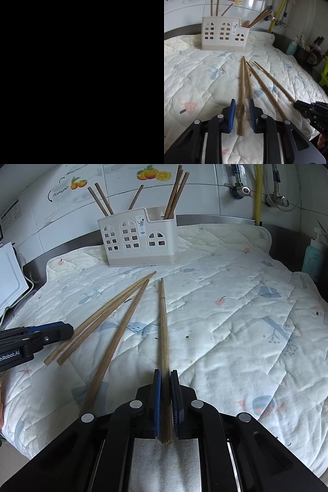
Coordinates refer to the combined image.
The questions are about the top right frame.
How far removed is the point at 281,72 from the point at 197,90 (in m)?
0.265

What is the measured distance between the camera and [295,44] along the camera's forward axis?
1.433 ft

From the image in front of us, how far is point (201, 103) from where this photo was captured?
0.390ft

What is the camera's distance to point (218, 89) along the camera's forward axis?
15.0 centimetres

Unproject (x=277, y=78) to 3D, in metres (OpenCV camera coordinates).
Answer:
(0.098, -0.011, 0.228)

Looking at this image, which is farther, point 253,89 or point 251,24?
point 251,24

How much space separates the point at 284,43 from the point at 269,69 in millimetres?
521

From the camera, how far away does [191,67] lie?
17.7cm

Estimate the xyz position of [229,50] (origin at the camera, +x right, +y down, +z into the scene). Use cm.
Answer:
(-6.7, -12.7, 29.6)

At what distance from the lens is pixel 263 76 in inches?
8.48

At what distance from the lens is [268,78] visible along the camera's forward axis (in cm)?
21.7

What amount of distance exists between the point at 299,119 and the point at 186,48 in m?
0.486

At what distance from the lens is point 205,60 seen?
0.215 meters

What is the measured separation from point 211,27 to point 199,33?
0.110 m

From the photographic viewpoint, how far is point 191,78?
15.1 cm

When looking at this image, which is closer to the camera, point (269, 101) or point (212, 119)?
point (212, 119)

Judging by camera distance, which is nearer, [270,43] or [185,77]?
[185,77]
